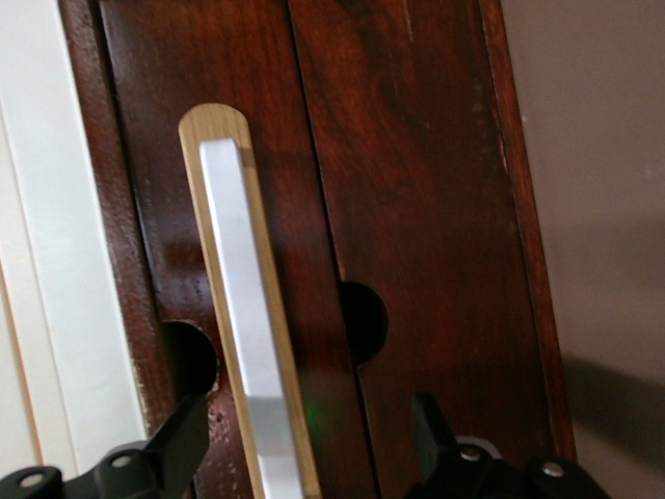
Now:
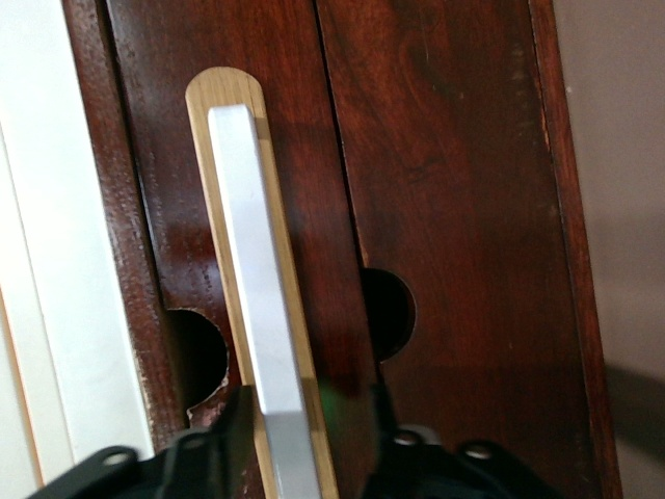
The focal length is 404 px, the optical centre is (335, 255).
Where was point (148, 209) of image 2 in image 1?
[144, 231]
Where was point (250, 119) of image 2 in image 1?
[237, 150]
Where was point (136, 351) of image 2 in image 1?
[134, 360]
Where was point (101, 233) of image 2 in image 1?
[102, 253]
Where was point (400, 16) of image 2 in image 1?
[371, 56]
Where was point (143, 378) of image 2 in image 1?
[140, 385]
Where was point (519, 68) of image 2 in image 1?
[478, 100]
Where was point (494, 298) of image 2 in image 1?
[460, 307]
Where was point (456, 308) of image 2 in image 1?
[426, 316]
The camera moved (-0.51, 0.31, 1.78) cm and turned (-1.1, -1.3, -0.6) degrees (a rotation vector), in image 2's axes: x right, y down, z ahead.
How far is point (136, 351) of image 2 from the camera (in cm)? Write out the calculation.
Same point in image 1: (134, 360)
Lens distortion: small
With the camera's turn undone = (134, 360) rotated by (1.1, 1.3, 0.6) degrees = (145, 349)
Parallax in x = 145 - 136 = 9 px, too small to triangulate
Depth ≈ 15.5 cm
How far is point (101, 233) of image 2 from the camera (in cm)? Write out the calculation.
Same point in image 1: (102, 253)
Lens distortion: small
With the camera's turn undone = (102, 253) rotated by (1.1, 1.3, 0.6) degrees = (114, 243)
Parallax in x = 114 - 101 = 13 px
Pixels from centre = 114 - 335 = -221 px
Depth = (focal length × move right - pixels from centre × move ahead) / parallax = (404 × (-0.51) - (-221) × 1.78) / 13 = (-206.04 - (-393.38)) / 13 = 187.34 / 13 = 14.4 cm
